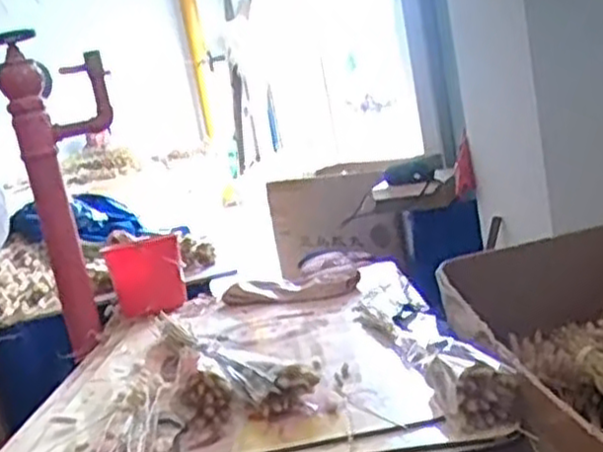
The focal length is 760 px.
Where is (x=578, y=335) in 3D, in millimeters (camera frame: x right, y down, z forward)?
(473, 186, 1296)

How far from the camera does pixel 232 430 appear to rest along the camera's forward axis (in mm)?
1094

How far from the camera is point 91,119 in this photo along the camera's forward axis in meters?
1.824

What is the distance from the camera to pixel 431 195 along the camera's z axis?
9.081 ft

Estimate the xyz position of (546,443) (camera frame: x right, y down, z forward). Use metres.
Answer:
(0.274, 0.244, 0.851)

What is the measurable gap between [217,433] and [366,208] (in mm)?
1678

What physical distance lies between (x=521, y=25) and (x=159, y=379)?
0.866 meters

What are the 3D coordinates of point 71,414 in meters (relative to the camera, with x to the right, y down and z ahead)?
(-0.373, 0.307, 1.240)

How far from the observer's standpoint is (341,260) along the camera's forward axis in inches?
110.99

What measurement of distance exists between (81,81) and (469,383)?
51.15 inches

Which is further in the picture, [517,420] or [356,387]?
[356,387]

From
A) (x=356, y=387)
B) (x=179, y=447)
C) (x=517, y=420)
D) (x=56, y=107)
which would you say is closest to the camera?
(x=517, y=420)

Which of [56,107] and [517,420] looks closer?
[517,420]

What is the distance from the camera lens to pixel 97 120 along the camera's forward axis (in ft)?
5.979

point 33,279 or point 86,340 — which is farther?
point 33,279

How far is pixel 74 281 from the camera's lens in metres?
1.838

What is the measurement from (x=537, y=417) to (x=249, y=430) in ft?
1.260

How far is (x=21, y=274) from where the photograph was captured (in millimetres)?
2432

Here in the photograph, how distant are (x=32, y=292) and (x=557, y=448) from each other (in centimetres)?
184.9

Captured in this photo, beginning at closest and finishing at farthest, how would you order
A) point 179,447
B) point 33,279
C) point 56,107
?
point 179,447 < point 56,107 < point 33,279

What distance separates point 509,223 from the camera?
1900 millimetres

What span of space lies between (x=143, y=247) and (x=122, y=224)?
894 mm

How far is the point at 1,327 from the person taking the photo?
6.861 feet
